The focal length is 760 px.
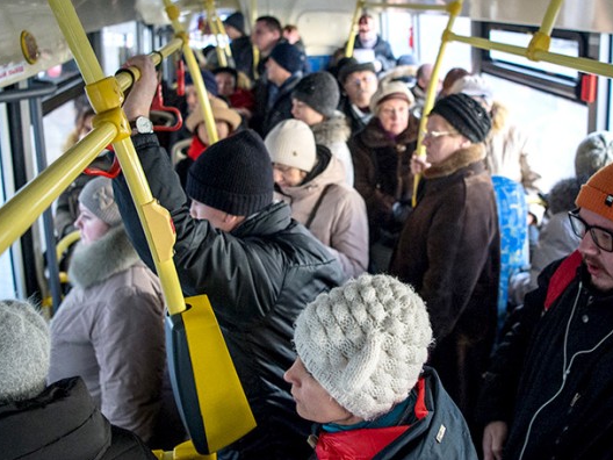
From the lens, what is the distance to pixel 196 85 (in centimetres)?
272

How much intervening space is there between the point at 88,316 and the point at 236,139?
0.76 meters

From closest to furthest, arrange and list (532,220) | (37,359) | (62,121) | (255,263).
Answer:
1. (37,359)
2. (255,263)
3. (532,220)
4. (62,121)

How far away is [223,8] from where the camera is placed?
10763 mm

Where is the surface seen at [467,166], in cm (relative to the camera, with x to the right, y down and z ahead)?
(59, -23, 280)

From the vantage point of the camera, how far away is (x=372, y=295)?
1466mm

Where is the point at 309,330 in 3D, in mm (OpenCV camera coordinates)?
(6, 198, 1495)

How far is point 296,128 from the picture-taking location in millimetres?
3350

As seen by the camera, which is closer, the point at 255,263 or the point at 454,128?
the point at 255,263

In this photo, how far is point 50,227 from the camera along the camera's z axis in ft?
10.1

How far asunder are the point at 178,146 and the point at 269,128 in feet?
3.72

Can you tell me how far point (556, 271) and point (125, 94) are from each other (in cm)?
132

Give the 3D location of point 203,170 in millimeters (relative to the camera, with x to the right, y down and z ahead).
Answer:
(-291, -170, 2158)

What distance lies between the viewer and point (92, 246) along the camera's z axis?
251 centimetres

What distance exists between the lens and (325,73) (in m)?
4.70

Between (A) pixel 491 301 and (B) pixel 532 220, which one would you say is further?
(B) pixel 532 220

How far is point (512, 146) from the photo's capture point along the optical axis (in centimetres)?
414

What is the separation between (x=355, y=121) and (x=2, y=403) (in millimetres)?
4133

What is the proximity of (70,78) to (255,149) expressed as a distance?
243 cm

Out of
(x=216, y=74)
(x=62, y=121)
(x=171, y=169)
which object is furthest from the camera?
(x=216, y=74)

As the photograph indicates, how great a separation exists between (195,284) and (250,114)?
4.59m

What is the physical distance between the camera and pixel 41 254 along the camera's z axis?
3.37 m

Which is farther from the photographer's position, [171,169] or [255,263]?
[255,263]
